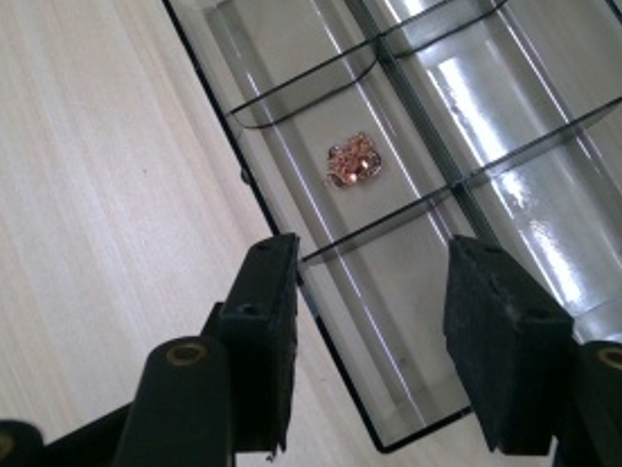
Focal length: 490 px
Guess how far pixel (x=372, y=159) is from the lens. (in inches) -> About 7.5 in from the camera.
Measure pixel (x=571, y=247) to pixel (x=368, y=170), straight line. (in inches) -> Somewhere around 3.2 in.
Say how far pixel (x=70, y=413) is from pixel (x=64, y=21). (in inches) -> Best guess: 6.6 in.
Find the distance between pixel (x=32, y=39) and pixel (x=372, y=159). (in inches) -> Around 6.4 in.
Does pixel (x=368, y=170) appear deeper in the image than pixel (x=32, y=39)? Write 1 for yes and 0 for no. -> 0
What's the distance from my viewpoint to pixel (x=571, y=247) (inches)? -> That's 7.0 in.
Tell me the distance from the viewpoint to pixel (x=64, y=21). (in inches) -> Depth: 8.7 in.
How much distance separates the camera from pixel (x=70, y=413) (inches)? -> 7.7 in, roughly.
